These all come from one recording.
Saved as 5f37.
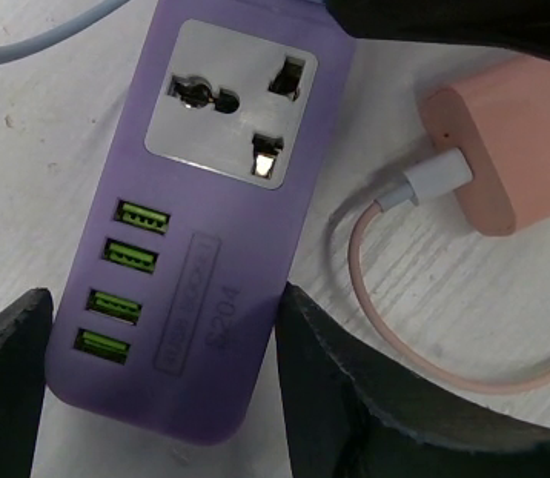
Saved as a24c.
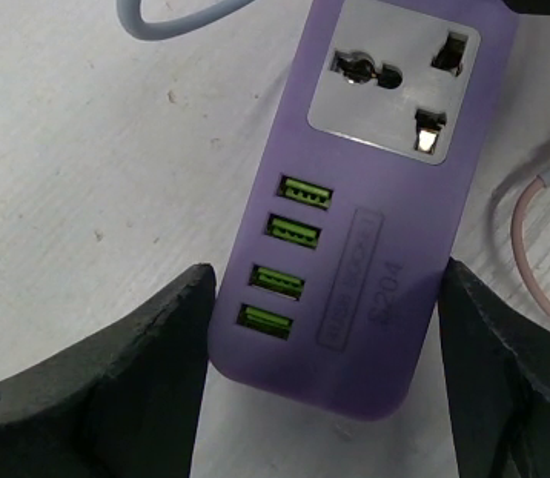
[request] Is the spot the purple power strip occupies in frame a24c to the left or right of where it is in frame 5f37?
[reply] right
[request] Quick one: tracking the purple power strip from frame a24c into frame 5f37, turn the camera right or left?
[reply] left
